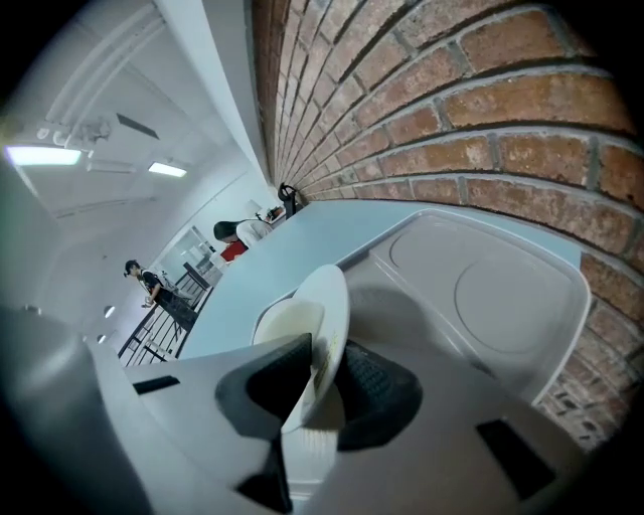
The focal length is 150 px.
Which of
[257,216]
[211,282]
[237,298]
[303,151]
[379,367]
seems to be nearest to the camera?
[379,367]

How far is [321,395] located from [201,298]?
517.8 cm

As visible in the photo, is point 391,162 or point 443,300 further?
point 391,162

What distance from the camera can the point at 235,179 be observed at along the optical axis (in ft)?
10.945

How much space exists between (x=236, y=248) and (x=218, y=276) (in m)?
1.443

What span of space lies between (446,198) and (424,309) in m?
0.231

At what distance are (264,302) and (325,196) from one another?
2.271 feet

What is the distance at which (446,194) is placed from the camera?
8.36 inches

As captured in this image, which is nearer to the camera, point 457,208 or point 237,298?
point 457,208

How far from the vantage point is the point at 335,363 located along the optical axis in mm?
80

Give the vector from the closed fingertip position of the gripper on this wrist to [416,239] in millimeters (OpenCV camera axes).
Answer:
(131, -80, 72)

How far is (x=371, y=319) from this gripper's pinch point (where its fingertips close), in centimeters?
6.4

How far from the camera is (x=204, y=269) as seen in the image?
3.803 m

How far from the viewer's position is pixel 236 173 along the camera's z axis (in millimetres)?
3299

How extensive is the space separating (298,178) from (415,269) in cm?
115.1

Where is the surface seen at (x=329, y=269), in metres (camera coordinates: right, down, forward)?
(0.007, 0.007, 0.127)

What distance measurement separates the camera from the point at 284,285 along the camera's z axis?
1.079 feet

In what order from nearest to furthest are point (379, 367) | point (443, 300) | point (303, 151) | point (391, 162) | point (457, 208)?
1. point (379, 367)
2. point (443, 300)
3. point (457, 208)
4. point (391, 162)
5. point (303, 151)

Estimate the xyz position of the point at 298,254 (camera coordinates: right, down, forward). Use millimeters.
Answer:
(-64, -16, 421)

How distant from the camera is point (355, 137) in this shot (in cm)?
31.0

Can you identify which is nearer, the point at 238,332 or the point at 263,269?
the point at 238,332

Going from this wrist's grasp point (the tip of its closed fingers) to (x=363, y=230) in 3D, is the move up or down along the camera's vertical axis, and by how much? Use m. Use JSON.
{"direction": "up", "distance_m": 0.118}

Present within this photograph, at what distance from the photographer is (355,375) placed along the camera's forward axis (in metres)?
0.075

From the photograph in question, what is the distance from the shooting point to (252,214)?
1.669 m

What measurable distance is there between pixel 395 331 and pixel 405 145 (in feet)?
1.004

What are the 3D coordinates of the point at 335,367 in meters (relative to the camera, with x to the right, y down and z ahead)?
(0.008, 0.064, 0.079)

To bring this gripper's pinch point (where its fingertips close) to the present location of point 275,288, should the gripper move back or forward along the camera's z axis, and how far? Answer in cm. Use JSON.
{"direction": "forward", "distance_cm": 23.7}
